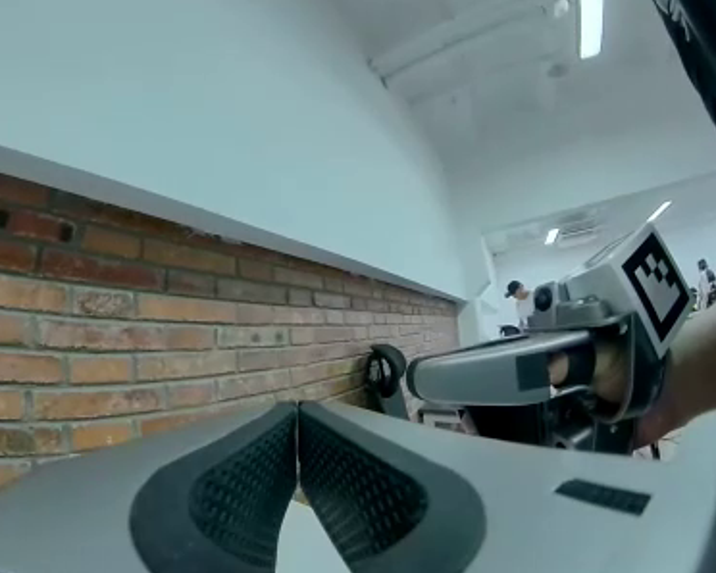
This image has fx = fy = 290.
What distance separates the spot at pixel x=151, y=375 from the camera? Reply in plain English.
In camera coordinates, the spot at pixel x=151, y=375 has a depth of 0.449 m.

the depth at the spot at pixel x=183, y=412? Reply in plain English.
The spot at pixel x=183, y=412 lies at roughly 0.495 m from the camera.

How far into the scene is the spot at pixel x=485, y=162, counting from the camera? Reply in plain English.
The estimated depth of the spot at pixel x=485, y=162 from the camera is 3.050 m.

Estimate the distance between the camera and the spot at pixel x=357, y=6. Reply in plain English.
Looking through the camera, the spot at pixel x=357, y=6 is about 1.451 m away.

